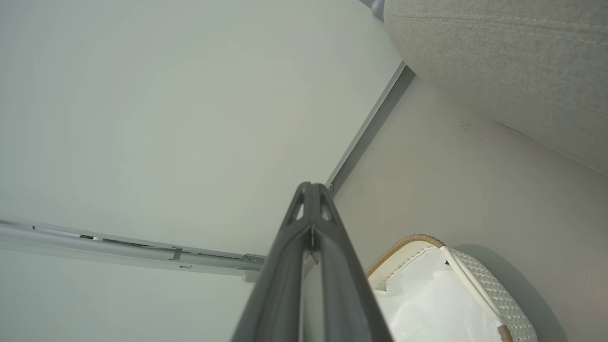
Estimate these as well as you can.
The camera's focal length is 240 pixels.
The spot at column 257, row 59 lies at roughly 590 millimeters from the camera.
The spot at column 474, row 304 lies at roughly 369 millimeters from the camera.
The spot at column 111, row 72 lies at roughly 535 millimeters from the camera.
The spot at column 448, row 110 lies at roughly 576 millimeters from the camera.
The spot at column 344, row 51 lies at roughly 615 millimeters from the camera.
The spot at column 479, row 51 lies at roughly 212 millimeters from the camera.
